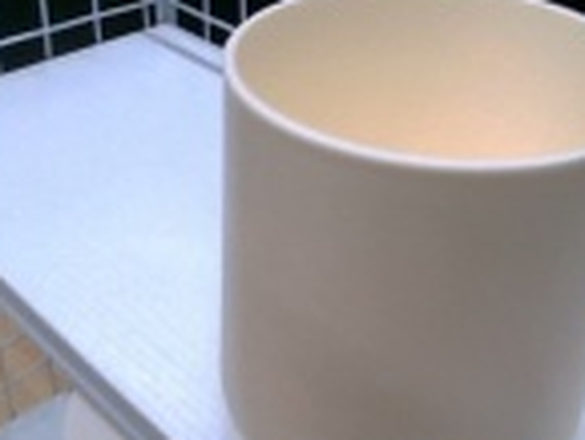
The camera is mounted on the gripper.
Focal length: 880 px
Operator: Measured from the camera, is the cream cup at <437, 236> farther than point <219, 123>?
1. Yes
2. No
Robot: 2.
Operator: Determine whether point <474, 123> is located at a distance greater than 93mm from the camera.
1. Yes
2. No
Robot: 1.
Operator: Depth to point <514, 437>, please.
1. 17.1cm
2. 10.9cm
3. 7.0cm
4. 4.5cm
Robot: 1.
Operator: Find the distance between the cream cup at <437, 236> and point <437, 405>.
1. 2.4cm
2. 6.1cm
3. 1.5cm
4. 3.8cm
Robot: 4.
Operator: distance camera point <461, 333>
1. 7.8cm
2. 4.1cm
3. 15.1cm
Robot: 3.
